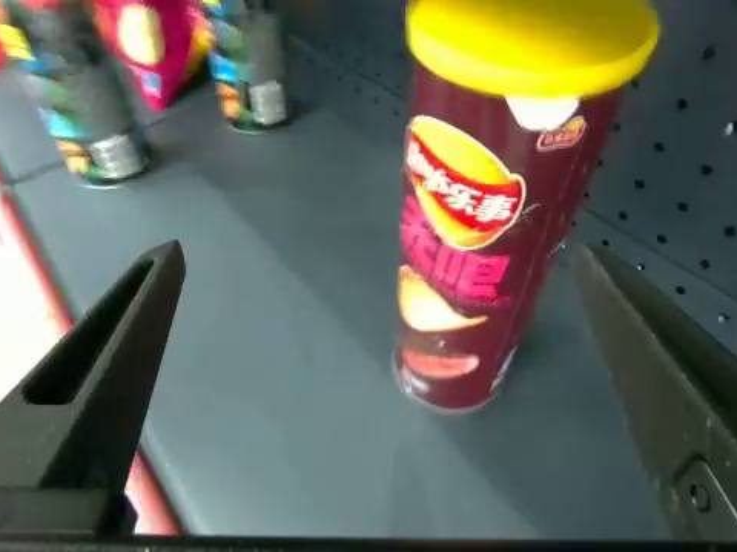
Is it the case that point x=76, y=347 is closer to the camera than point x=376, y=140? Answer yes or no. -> Yes
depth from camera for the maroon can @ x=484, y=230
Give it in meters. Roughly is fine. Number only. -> 0.18
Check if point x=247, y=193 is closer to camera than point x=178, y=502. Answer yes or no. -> No
